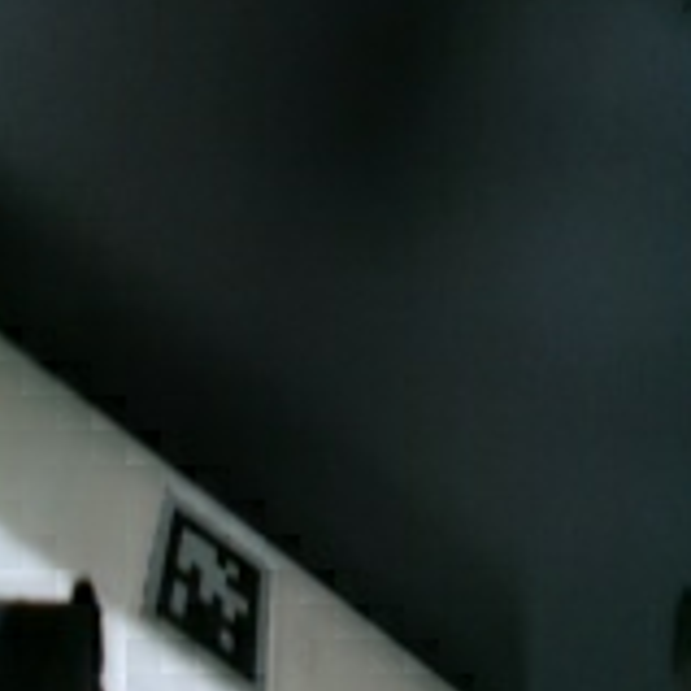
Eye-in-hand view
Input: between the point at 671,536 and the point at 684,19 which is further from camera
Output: point at 671,536
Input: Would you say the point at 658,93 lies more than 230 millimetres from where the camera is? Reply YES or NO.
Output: NO
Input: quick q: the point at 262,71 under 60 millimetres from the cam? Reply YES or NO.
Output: NO
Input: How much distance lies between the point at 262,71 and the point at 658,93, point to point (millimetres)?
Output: 77
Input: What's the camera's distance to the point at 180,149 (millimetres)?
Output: 130
